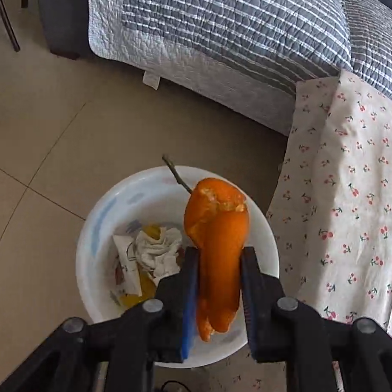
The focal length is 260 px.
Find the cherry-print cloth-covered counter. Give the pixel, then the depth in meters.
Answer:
[358, 186], 0.277 meters

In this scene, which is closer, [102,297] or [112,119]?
[102,297]

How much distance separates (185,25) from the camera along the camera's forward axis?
0.42m

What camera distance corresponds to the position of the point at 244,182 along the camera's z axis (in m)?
0.60

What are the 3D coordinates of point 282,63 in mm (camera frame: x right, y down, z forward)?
(151, -238, 409)

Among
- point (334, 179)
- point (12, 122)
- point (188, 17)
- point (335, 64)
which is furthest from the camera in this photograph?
point (12, 122)

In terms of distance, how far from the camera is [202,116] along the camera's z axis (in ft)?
2.12

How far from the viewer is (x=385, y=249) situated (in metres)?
0.25

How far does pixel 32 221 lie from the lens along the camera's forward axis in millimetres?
496

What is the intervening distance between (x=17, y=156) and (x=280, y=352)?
68.4cm

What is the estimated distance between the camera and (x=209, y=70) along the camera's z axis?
1.624 ft

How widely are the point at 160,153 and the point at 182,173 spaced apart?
0.36m

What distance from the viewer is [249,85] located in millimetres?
486

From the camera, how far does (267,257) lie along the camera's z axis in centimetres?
24.3

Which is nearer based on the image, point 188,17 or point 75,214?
point 188,17

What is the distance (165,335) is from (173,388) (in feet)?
1.63

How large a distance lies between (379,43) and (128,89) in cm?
61.4

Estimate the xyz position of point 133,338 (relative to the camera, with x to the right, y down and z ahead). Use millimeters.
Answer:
(-18, 40, 64)
